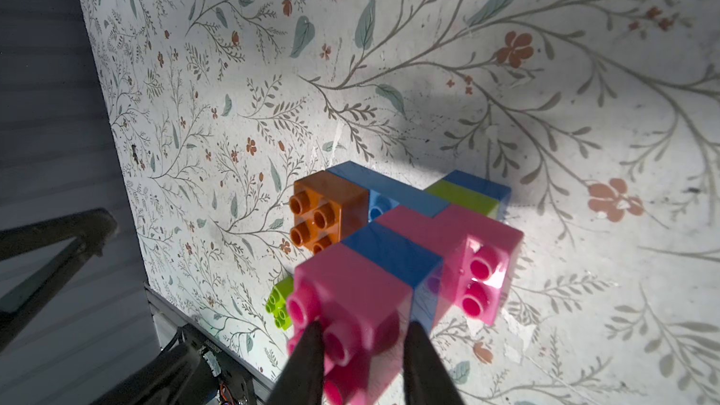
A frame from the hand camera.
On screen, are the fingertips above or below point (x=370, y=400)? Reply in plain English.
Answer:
The fingertips appear above point (x=370, y=400) in the image.
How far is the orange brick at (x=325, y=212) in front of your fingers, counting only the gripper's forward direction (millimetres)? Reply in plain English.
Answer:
In the pointing direction, the distance still to close between the jaws and the orange brick at (x=325, y=212) is 52 millimetres.
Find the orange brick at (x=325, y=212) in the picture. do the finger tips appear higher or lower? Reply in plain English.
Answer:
The finger tips are lower in the picture.
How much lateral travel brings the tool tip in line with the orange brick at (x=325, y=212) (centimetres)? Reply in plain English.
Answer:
To be in line with the orange brick at (x=325, y=212), the fingertips should slide 2 centimetres left.
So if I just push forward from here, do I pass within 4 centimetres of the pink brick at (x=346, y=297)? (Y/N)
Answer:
Y
